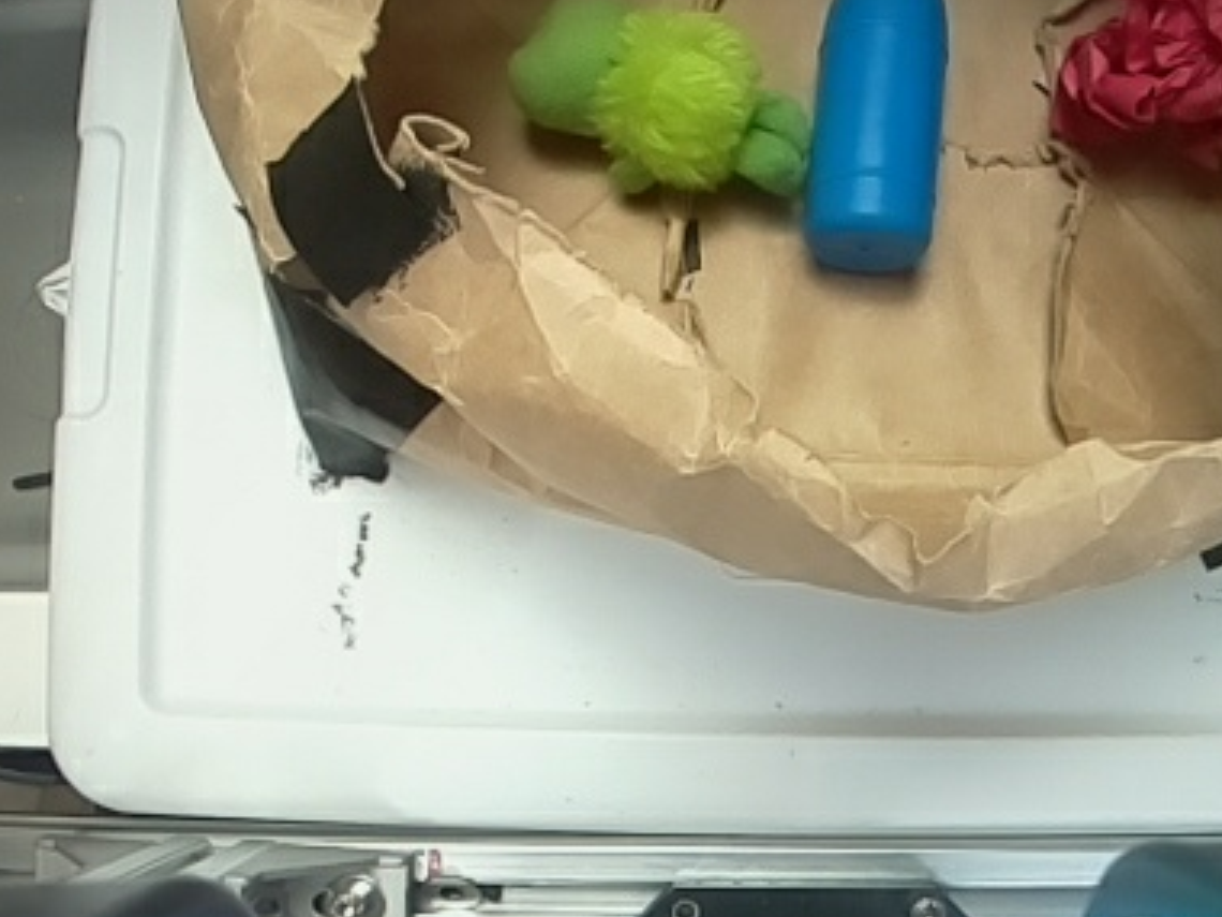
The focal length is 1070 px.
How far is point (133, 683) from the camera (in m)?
0.290
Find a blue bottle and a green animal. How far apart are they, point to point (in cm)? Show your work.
Blue bottle: at (876, 69), depth: about 26.1 cm
Green animal: at (660, 94), depth: about 24.5 cm
Difference across the image: about 5.6 cm
Depth difference = 26.1 - 24.5 = 1.6 cm
Distance = sqrt(difference across the image^2 + depth difference^2) = sqrt(5.6^2 + 1.6^2) = 5.8 cm
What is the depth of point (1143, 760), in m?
0.276
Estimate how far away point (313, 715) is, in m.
0.288
